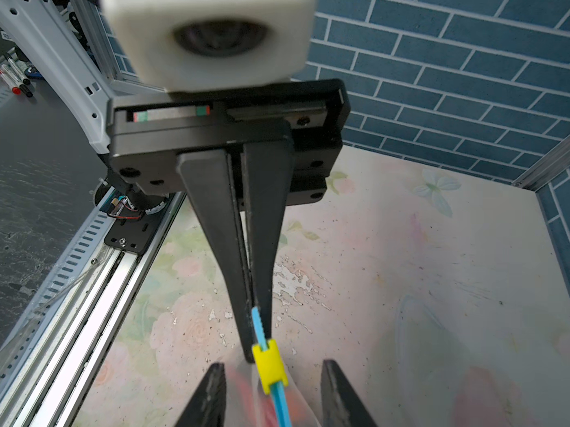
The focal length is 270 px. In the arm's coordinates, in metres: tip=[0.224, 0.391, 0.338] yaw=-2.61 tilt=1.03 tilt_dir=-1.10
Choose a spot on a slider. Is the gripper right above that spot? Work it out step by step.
Slider: pixel (270, 368)
Going straight down, the gripper lands at: (265, 375)
Error right in the picture ≈ 0.002 m
Error up in the picture ≈ 0.002 m
Picture right, in the arm's axes = (cos(yaw), sin(yaw)) = (cos(-2.61), sin(-2.61)) = (-0.862, -0.507)
Picture up, in the arm's axes = (-sin(yaw), cos(yaw)) = (0.507, -0.862)
Move = error right × picture right + error up × picture up = 0.002 × (-0.862, -0.507) + 0.002 × (0.507, -0.862) = (-0.001, -0.003) m
Target = tip + move = (0.224, 0.391) + (-0.001, -0.003) = (0.223, 0.388) m
Distance to move = √((-0.001)² + (-0.003)²) = 0.003 m
Lined up (within 0.02 m)? 0.003 < 0.02, so yes
